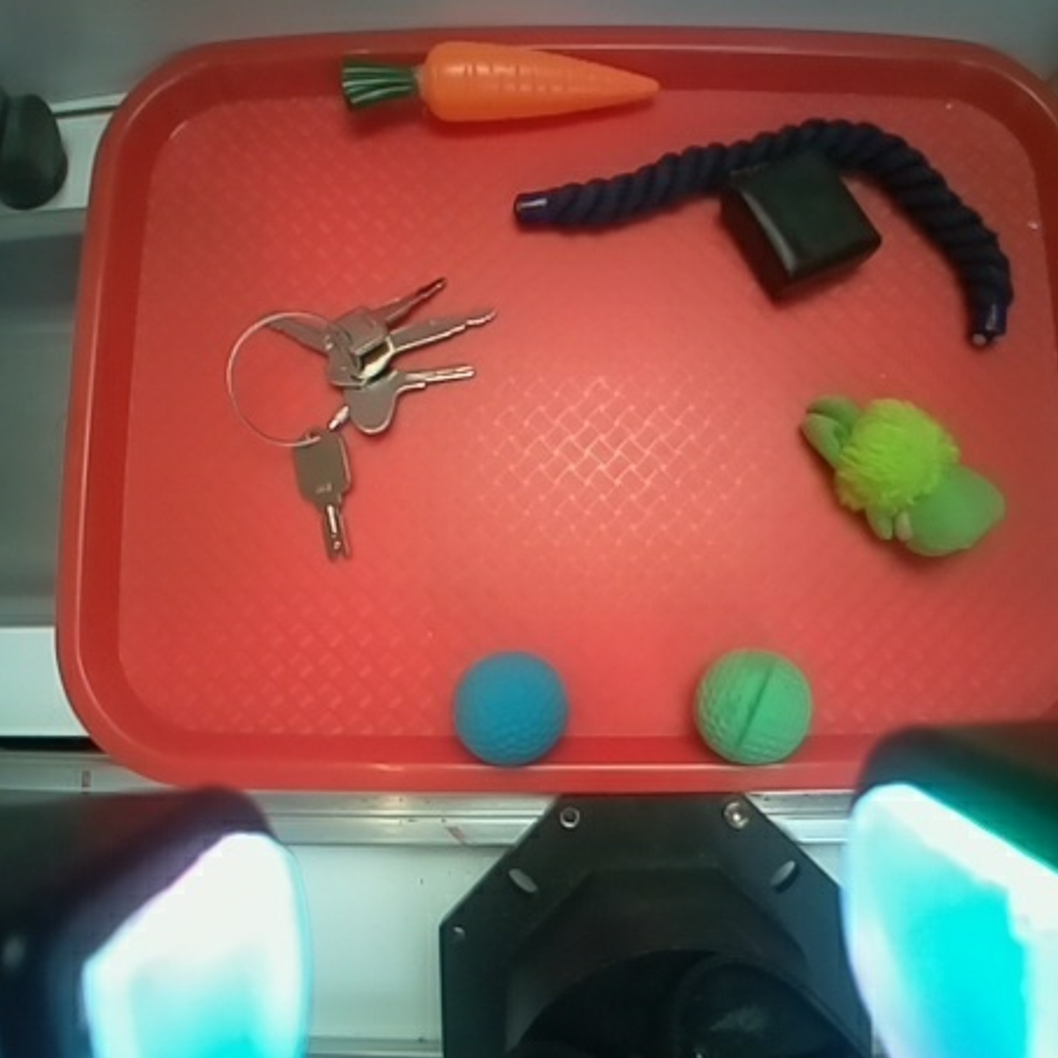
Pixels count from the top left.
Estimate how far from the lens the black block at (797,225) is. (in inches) Roughly 11.2 inches from the viewpoint.
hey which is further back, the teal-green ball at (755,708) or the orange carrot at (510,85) The orange carrot lies farther out.
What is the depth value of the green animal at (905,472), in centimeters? Approximately 27.0 centimeters.
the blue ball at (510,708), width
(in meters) About 0.039 meters, judging by the image.
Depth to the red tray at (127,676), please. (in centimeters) Looks like 29.2 centimeters.
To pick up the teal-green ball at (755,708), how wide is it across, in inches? I'd put it at 1.5 inches.
